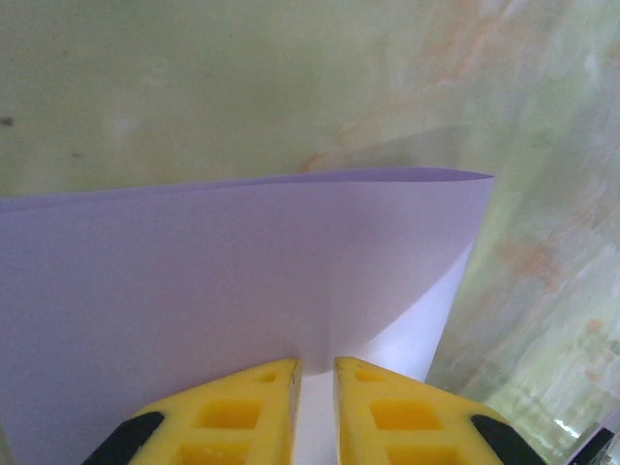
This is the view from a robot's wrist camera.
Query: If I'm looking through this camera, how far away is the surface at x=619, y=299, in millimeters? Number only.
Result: 249
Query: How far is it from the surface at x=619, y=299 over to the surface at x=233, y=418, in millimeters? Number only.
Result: 283
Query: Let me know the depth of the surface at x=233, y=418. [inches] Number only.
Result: 2.8
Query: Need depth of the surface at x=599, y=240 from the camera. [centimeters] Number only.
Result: 18.3
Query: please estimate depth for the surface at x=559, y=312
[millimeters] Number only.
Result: 190
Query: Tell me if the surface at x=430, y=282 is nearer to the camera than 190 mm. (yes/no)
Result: Yes.
